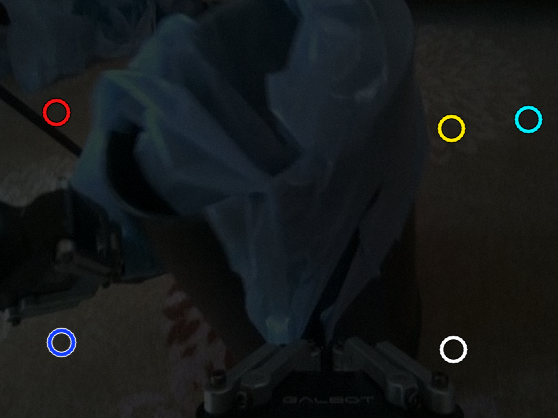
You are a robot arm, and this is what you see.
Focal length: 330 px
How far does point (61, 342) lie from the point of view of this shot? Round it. Roughly 49 centimetres from the viewpoint.
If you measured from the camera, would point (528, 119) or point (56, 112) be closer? Looks like point (528, 119).
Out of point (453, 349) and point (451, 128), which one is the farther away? Farther: point (451, 128)
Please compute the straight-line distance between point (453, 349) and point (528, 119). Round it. Just about 40 centimetres.
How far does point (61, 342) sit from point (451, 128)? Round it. It comes to 69 centimetres.
